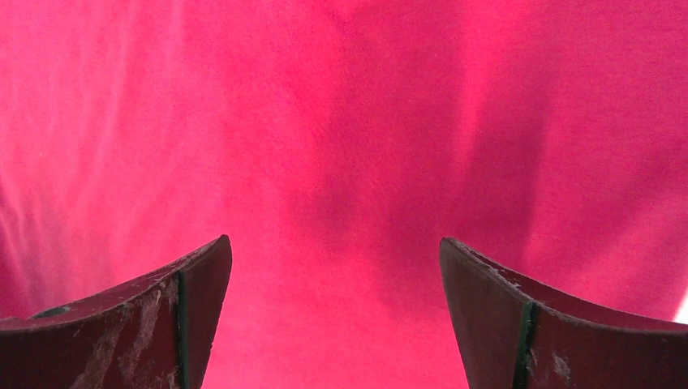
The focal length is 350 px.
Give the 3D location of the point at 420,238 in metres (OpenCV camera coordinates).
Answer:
(0.034, 0.019, 0.158)

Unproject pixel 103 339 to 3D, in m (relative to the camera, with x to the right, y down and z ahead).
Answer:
(-0.047, 0.028, 0.067)

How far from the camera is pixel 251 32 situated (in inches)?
6.56

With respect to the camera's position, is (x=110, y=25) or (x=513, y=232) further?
(x=110, y=25)

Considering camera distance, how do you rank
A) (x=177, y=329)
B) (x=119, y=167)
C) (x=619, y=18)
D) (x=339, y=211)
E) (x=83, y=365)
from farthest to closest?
(x=119, y=167) → (x=339, y=211) → (x=619, y=18) → (x=177, y=329) → (x=83, y=365)

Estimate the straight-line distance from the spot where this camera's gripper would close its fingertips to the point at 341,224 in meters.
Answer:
0.02

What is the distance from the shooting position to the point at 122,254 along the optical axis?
0.739ft

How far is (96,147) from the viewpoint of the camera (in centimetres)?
21.8

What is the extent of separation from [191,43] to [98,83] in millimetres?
76

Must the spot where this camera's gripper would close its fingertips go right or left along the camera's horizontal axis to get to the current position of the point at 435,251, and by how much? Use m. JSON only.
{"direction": "right", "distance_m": 0.045}

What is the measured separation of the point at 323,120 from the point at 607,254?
0.13 m

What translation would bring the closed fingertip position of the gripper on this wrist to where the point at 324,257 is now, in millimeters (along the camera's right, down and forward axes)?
(-6, 10, 26)

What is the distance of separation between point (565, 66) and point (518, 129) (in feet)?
0.09

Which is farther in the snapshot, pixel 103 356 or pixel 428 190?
pixel 428 190

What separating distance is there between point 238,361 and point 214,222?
0.09 metres

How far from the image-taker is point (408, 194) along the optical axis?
0.15 metres

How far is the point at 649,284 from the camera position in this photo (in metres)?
0.13

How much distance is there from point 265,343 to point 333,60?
0.510 ft

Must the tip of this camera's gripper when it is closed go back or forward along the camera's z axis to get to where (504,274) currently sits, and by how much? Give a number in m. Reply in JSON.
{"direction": "back", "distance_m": 0.047}

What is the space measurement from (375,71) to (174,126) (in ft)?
0.38

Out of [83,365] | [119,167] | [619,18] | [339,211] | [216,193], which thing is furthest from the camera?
[119,167]

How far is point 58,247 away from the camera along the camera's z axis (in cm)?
24.6

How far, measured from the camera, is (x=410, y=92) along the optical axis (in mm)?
148

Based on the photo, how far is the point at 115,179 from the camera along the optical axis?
217mm

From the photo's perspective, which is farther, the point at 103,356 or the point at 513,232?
the point at 513,232

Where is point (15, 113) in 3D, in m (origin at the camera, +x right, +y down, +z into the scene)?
(-0.226, -0.058, 0.238)

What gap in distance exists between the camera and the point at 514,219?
0.472ft
